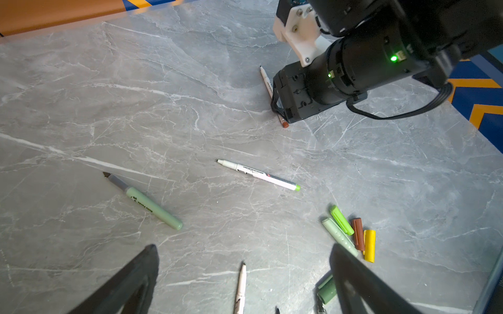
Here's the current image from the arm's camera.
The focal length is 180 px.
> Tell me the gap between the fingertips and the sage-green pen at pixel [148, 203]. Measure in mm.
175 mm
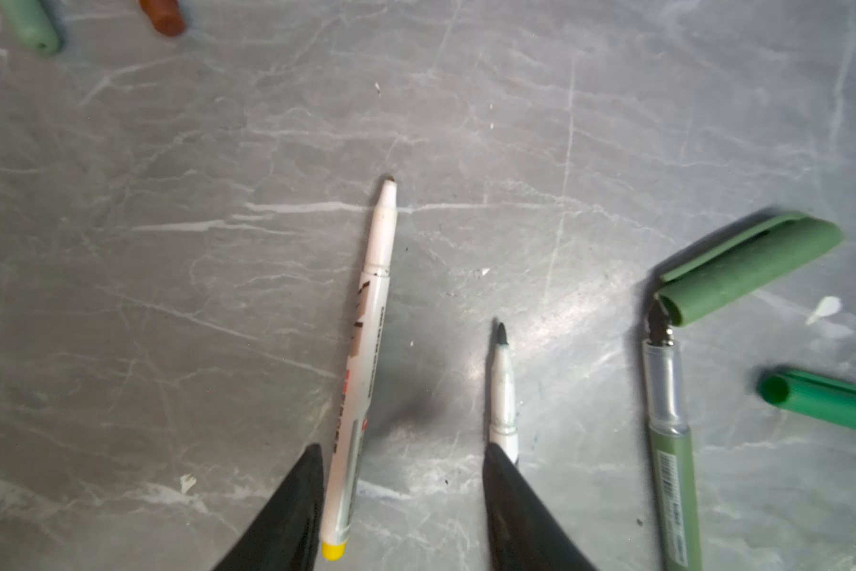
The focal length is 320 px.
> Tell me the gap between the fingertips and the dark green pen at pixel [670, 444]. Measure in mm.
95 mm
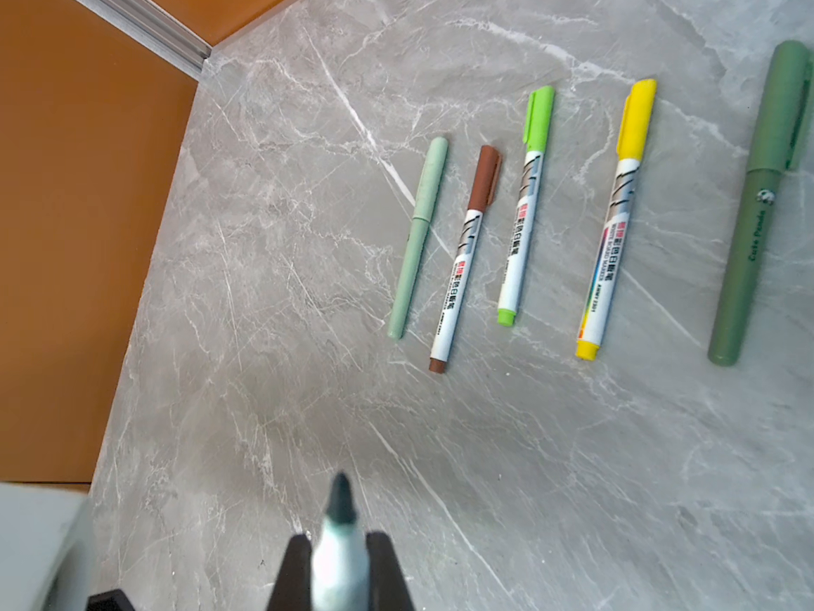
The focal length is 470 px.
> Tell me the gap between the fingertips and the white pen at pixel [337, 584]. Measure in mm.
20 mm
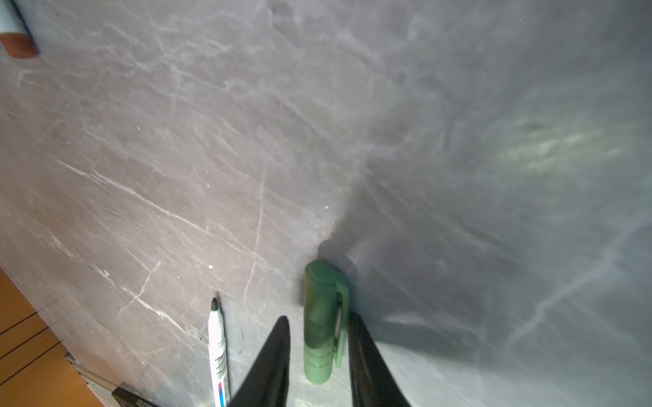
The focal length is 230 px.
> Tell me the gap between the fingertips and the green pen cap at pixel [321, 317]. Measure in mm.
10 mm
